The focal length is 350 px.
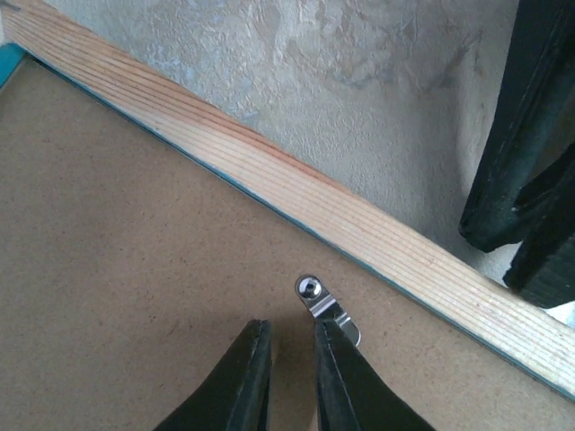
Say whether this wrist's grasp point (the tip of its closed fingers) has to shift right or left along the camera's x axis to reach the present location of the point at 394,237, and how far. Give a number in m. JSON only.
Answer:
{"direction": "right", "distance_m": 0.027}

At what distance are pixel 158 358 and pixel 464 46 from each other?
0.455 feet

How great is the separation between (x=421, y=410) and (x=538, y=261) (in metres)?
0.05

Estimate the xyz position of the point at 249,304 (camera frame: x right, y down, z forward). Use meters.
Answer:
(-0.011, 0.026, 0.102)

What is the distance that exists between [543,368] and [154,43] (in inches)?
6.02

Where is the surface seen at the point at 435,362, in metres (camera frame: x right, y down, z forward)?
(0.041, 0.041, 0.097)

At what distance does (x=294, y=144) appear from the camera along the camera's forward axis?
0.380 ft

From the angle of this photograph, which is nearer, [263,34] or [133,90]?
[133,90]

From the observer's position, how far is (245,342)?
7.9 cm

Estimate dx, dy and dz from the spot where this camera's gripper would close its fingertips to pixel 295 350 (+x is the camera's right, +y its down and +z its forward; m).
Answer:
(0.001, 0.004, 0.004)

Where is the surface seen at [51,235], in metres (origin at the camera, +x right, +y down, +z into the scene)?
(-0.073, 0.006, 0.107)

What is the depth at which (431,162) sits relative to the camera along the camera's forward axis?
4.45 inches

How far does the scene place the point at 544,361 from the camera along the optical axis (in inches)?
3.45

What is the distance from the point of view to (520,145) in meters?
0.09

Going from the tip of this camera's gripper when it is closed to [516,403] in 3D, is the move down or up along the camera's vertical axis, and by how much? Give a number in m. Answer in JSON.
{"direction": "down", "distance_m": 0.017}

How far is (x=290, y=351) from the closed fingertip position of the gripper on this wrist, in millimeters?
6

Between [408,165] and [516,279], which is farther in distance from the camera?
[408,165]

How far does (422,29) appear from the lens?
0.12 metres

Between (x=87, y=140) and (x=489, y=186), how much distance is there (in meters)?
0.12

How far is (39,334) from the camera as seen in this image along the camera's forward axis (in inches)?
4.09

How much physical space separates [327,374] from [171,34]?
11.9cm

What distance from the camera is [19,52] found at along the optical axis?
110 millimetres

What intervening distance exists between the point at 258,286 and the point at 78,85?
3.13 inches

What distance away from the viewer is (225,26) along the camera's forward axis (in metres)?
0.12
